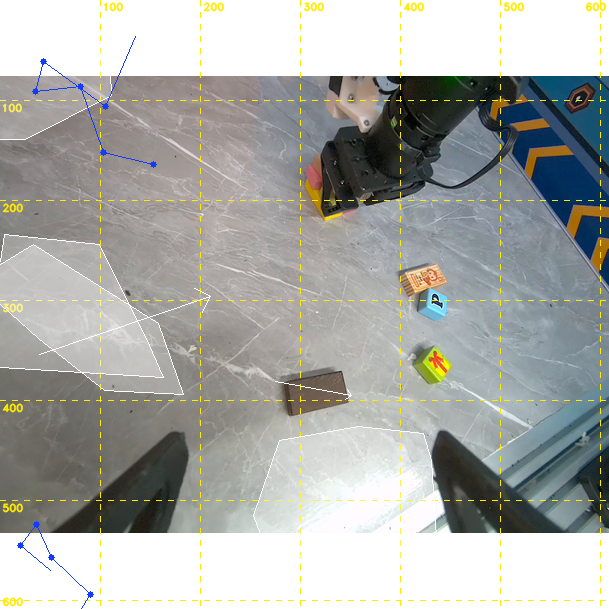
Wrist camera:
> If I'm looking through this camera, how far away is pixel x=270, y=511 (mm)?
223 mm
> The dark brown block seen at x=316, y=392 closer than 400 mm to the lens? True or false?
True
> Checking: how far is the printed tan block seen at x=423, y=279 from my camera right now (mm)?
342 mm
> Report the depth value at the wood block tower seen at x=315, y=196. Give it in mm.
356 mm
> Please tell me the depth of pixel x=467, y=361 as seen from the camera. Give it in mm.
328 mm
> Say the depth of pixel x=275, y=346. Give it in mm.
275 mm
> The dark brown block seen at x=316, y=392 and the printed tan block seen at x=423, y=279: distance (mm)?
206 mm
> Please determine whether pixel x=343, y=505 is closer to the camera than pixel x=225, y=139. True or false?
True
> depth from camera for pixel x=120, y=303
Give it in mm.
254 mm
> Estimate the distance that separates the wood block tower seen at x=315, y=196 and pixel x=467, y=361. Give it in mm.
288 mm
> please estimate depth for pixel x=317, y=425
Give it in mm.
257 mm
